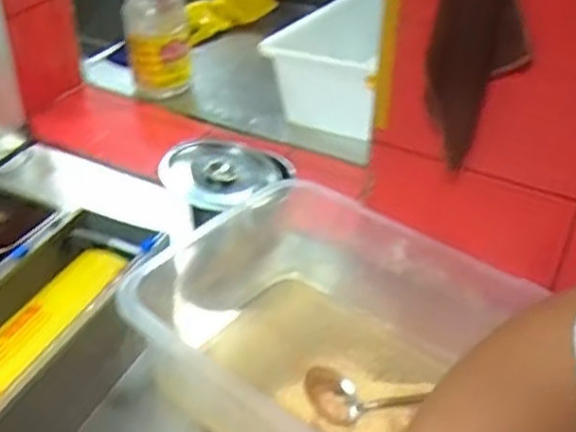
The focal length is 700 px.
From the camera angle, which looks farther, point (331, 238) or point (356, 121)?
point (356, 121)

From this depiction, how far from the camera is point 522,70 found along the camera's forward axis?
0.710 metres

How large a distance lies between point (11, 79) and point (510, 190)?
0.812 m

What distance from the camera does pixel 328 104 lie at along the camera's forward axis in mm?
1205

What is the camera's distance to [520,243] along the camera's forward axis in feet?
2.881

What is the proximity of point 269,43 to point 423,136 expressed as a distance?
1.801ft

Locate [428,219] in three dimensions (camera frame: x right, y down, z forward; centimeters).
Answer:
(18.3, 0.4, 91.0)

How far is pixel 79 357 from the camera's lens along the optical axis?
79.7 centimetres

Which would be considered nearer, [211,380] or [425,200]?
[211,380]

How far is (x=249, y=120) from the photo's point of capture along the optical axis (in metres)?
1.315

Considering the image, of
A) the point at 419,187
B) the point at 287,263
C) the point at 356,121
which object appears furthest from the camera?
the point at 356,121

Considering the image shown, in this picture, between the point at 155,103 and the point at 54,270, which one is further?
the point at 155,103

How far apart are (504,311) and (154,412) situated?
0.395 m

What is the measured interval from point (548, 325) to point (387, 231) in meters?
0.412

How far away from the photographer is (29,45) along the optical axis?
4.315 ft

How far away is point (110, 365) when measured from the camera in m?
0.809

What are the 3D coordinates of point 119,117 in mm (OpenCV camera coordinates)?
(-323, -190, 1339)

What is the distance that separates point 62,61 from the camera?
52.09 inches

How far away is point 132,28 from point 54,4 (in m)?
0.150

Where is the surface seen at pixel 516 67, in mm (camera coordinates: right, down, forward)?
(234, -152, 715)

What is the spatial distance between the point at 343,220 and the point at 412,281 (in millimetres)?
110

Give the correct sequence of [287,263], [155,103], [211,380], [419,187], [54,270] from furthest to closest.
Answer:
[155,103] > [287,263] > [419,187] > [54,270] > [211,380]

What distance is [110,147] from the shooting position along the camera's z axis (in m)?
1.339
